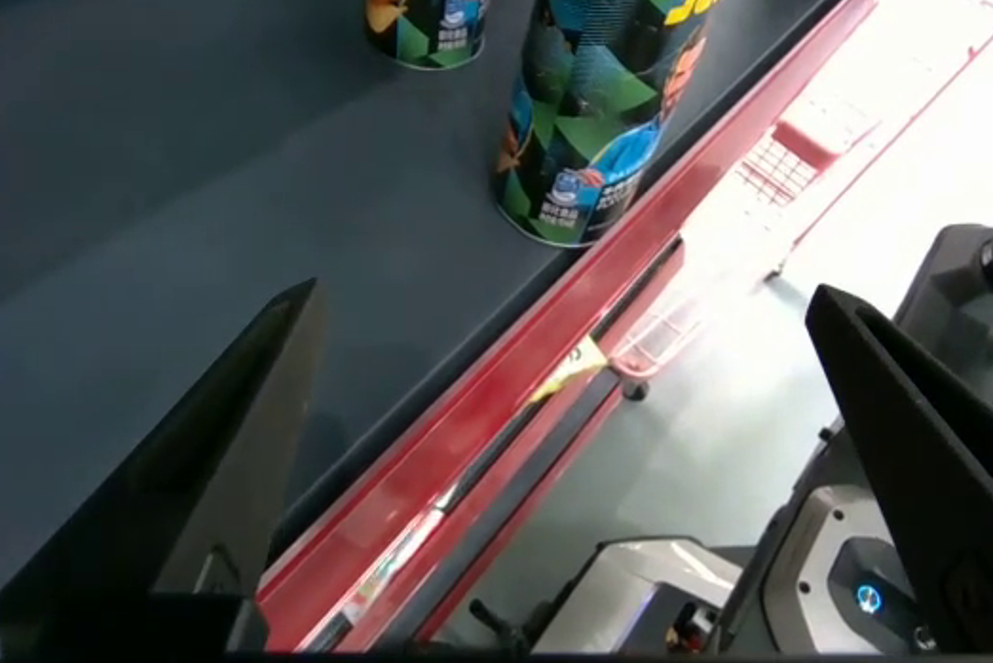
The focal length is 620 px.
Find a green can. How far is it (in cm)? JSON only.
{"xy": [616, 37], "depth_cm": 20.1}
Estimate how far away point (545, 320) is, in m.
0.271
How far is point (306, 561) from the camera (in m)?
0.203
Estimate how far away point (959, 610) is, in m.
0.085
